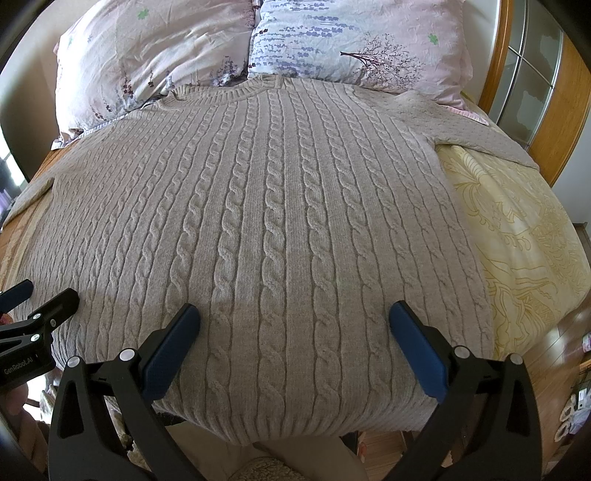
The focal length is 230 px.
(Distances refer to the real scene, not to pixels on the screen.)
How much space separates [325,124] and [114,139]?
31.2 cm

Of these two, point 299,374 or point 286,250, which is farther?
point 286,250

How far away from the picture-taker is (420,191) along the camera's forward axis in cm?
15.8

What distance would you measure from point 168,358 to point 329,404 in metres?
0.07

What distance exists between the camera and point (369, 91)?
0.29 metres

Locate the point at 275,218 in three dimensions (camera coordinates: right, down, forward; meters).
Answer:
(-0.012, -0.014, 0.141)

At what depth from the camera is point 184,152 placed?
193 millimetres

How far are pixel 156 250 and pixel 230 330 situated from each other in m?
0.07

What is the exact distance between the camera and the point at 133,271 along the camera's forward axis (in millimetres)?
115

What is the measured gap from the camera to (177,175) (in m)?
0.17

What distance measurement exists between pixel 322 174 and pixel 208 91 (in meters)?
0.29

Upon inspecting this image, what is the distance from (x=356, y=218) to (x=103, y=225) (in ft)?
0.66

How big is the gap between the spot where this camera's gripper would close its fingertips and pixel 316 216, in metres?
0.05

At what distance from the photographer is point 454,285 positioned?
4.41 inches

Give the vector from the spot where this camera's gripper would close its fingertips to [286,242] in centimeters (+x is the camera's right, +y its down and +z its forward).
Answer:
(-0.6, -3.6, 0.2)

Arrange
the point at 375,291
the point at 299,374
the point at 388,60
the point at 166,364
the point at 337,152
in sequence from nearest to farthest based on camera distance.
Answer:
the point at 166,364
the point at 299,374
the point at 375,291
the point at 337,152
the point at 388,60

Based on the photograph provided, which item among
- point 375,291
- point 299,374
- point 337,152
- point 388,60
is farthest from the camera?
point 388,60

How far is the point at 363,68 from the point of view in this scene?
10.84 inches

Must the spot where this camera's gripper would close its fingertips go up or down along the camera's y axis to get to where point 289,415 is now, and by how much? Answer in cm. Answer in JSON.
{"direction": "down", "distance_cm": 4.2}

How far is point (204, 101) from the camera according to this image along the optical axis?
0.918 feet

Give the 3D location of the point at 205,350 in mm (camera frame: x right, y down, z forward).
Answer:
(-43, 53, 94)

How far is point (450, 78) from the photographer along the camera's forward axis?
265 millimetres

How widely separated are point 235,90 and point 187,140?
15.1 cm

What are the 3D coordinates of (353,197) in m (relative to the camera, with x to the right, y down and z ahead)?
(0.041, -0.030, 0.153)

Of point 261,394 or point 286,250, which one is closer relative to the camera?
point 261,394

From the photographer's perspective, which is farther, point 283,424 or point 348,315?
point 348,315

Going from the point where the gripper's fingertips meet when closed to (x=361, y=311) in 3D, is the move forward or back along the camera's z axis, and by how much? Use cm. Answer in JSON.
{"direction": "back", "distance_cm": 2.2}
